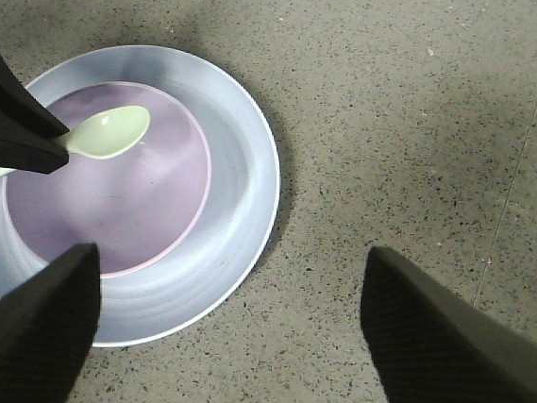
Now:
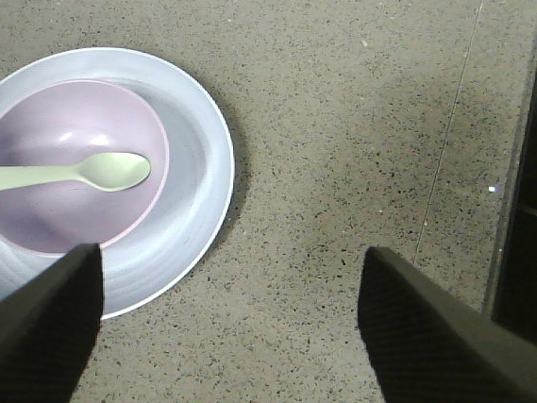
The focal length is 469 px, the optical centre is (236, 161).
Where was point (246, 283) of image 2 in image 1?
[285, 313]
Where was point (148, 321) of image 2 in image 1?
[178, 345]
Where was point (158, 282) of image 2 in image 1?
[191, 307]
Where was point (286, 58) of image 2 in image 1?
[341, 64]
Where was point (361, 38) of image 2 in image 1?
[427, 45]
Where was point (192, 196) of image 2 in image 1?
[231, 213]
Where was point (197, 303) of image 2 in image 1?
[231, 330]
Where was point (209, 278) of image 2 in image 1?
[246, 304]
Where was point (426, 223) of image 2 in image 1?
[489, 261]
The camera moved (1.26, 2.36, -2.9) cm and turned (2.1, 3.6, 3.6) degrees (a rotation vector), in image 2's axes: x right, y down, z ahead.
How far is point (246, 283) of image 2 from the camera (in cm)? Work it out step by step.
Match in image 1: (285, 313)
Lens distortion: small
With the camera's turn undone = (285, 313) rotated by (-2.1, -3.6, -3.6) degrees = (266, 329)
Disparity in y = 329 - 283 = 46 px
Pixels from centre = 329 - 161 = 168 px
Depth = (focal length · move down - pixels from centre · move ahead) / disparity = (469 · 2.36 - 168 · (-2.9)) / 46 = (1106.84 - (-487.2)) / 46 = 1594.04 / 46 = 34.7 cm
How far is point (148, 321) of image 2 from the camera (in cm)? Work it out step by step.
Match in image 1: (178, 345)
Lens distortion: small
With the camera's turn undone = (178, 345) rotated by (-2.1, -3.6, -3.6) degrees = (159, 371)
Disparity in y = 371 - 321 = 50 px
Pixels from centre = 371 - 161 = 210 px
Depth = (focal length · move down - pixels from centre · move ahead) / disparity = (469 · 2.36 - 210 · (-2.9)) / 50 = (1106.84 - (-609)) / 50 = 1715.84 / 50 = 34.3 cm
